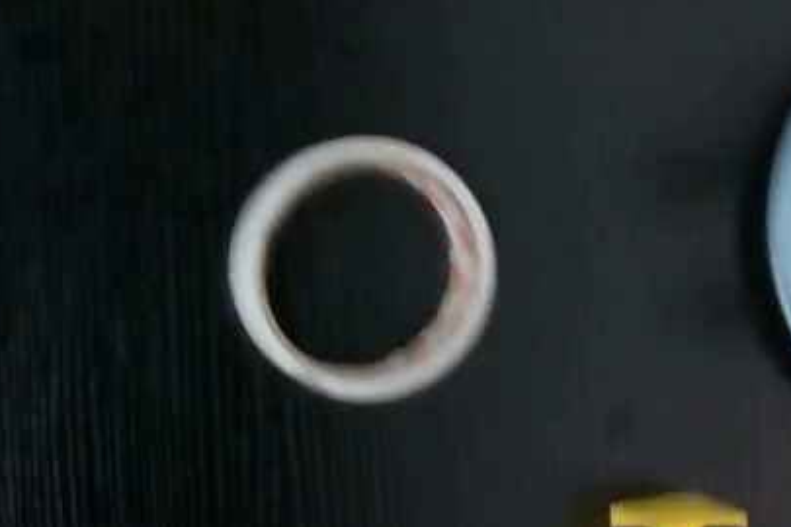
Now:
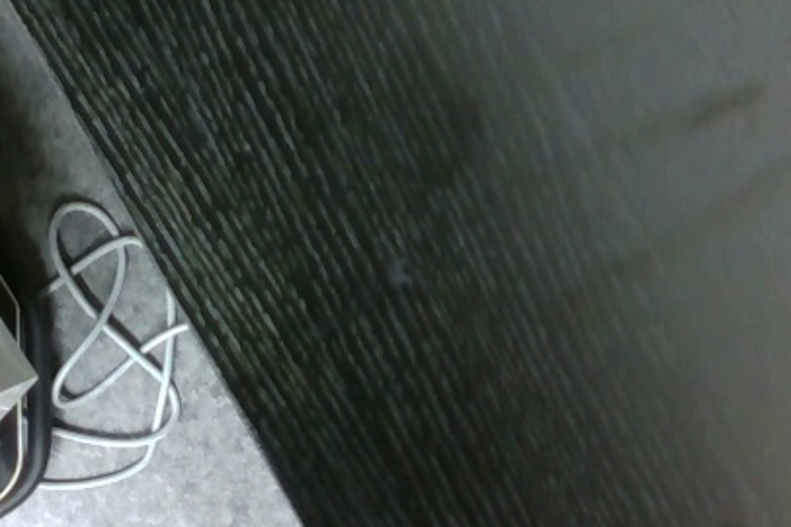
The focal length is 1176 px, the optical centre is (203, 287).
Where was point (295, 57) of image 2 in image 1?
[109, 448]
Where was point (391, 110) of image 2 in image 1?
[166, 520]
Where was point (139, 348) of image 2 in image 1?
out of view
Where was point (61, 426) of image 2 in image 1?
out of view
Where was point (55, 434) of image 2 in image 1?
out of view
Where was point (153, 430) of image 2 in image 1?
out of view
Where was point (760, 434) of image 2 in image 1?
out of view
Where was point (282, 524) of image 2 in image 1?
out of view
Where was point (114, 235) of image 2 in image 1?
out of view
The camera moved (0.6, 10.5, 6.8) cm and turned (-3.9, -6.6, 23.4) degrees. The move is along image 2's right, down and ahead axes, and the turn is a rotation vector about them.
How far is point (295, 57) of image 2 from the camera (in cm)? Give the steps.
In image 1: (109, 448)
Lens distortion: small
Corrected for the turn = (109, 448) rotated by (3.9, 6.6, -23.4) degrees = (296, 366)
Disparity in y = 366 - 57 = 309 px
Pixels from centre = 366 - 287 = 79 px
Depth = (focal length * move down - pixels from centre * move ahead) / disparity = (1176 * 10.5 - 79 * 6.8) / 309 = (12348 - 537.2) / 309 = 11810.8 / 309 = 38.2 cm
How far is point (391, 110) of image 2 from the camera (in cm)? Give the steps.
In image 1: (166, 520)
Lens distortion: small
Corrected for the turn = (166, 520) rotated by (3.9, 6.6, -23.4) degrees = (377, 410)
Disparity in y = 410 - 110 = 300 px
Pixels from centre = 410 - 287 = 123 px
Depth = (focal length * move down - pixels from centre * move ahead) / disparity = (1176 * 10.5 - 123 * 6.8) / 300 = (12348 - 836.4) / 300 = 11511.6 / 300 = 38.4 cm
